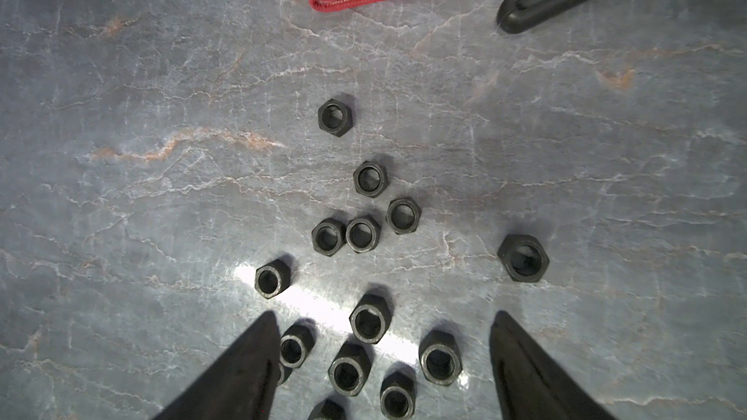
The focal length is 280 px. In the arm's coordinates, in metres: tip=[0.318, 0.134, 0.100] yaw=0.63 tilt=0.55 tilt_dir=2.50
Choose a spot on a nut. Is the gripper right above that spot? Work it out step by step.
Nut: pixel (438, 352)
Going straight down, the gripper lands at: (404, 264)
Gap right in the image ≈ 0.021 m
Gap up in the image ≈ -0.049 m
Image right, in the arm's axes = (cos(yaw), sin(yaw)) = (cos(0.63), sin(0.63)) = (0.808, 0.589)
Image up, in the arm's axes = (-sin(yaw), cos(yaw)) = (-0.589, 0.808)
Move = gap right · image right + gap up · image up = 0.021 · (0.808, 0.589) + (-0.049) · (-0.589, 0.808) = (0.046, -0.027) m
Target = tip + move = (0.318, 0.134) + (0.046, -0.027) = (0.364, 0.107) m
Length of the move = √(0.046² + (-0.027)²) = 0.053 m
Lined up (within 0.02 m)? 0.053 ≥ 0.02, so no
